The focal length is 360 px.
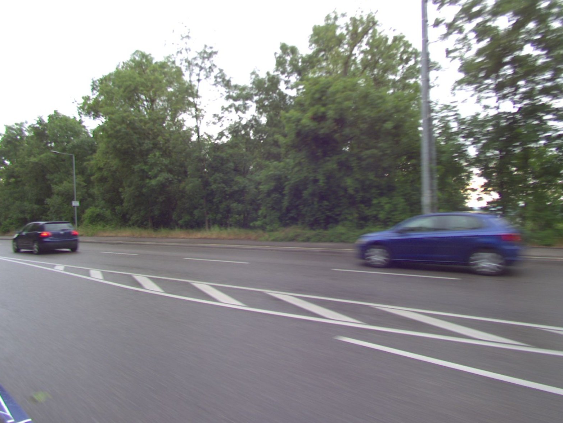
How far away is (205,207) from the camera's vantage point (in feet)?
90.4

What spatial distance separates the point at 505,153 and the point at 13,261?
19.3m

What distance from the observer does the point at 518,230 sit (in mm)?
7782

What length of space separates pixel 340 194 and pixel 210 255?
7543mm

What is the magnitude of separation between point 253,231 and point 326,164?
8154 mm

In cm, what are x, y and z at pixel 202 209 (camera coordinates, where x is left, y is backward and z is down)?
(578, -2632, -13)

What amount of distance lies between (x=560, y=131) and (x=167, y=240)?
20610 millimetres

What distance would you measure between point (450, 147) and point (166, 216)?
24.2 meters

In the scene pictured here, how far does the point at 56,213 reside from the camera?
39.8m

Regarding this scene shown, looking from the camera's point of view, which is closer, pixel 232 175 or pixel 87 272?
pixel 87 272

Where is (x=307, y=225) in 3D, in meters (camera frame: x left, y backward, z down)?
(-1.33, -18.34, 0.68)

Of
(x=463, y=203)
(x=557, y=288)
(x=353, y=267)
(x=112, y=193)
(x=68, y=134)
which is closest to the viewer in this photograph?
(x=557, y=288)

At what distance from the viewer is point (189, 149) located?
88.5 feet

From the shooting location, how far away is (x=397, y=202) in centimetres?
1619

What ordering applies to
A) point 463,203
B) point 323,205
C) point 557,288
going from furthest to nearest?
point 323,205
point 463,203
point 557,288

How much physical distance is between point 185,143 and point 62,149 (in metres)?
22.6

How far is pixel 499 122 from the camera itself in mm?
12971

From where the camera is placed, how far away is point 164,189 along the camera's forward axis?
85.8 feet

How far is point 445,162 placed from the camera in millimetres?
13762

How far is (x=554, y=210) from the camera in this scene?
13.0 metres

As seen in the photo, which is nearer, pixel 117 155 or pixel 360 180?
pixel 360 180

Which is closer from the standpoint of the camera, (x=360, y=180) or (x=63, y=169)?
(x=360, y=180)

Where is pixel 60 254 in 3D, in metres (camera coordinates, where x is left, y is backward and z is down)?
(10.29, -16.65, 1.93)
